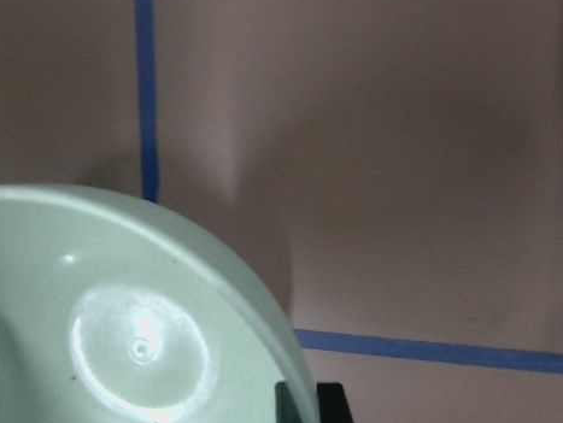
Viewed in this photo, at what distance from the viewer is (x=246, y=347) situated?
0.180m

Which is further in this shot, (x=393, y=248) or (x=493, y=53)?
(x=393, y=248)

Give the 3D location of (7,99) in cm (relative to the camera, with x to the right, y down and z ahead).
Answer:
(-15.0, -6.1, 30.3)

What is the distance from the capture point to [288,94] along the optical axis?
0.889ft

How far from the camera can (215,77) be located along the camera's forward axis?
277 millimetres

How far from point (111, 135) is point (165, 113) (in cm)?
3.3

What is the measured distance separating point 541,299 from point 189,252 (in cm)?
19.0

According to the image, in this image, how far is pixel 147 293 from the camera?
0.193 meters

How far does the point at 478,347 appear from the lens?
27.3 centimetres

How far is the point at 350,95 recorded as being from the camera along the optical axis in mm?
265

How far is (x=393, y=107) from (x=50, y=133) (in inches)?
7.16

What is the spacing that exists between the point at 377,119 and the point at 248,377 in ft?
0.459

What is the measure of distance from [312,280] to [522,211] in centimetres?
10.4

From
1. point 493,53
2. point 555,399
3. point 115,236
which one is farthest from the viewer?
point 555,399

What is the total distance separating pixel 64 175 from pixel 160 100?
7.0cm

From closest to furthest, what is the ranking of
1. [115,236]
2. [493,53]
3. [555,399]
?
[115,236]
[493,53]
[555,399]

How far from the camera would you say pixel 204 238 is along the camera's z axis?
16.5 cm

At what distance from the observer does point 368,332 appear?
283mm

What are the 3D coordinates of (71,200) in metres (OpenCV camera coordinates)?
(-0.055, -0.003, 0.146)

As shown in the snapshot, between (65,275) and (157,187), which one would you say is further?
(157,187)

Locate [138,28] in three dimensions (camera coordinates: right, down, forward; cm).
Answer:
(-7.2, -9.2, 28.0)

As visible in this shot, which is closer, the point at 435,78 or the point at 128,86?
the point at 435,78

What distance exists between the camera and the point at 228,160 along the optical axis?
0.283 m
